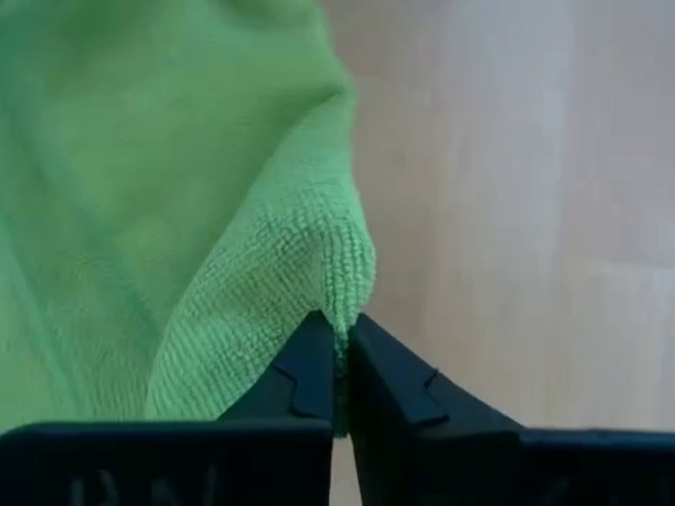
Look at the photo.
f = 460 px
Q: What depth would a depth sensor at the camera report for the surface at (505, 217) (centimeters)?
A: 16.4 cm.
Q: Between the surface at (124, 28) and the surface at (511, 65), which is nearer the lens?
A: The surface at (124, 28).
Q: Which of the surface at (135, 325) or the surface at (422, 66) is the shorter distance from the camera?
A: The surface at (135, 325).
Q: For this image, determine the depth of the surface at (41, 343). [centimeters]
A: 13.3 cm.
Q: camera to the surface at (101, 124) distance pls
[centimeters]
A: 14.1 cm.
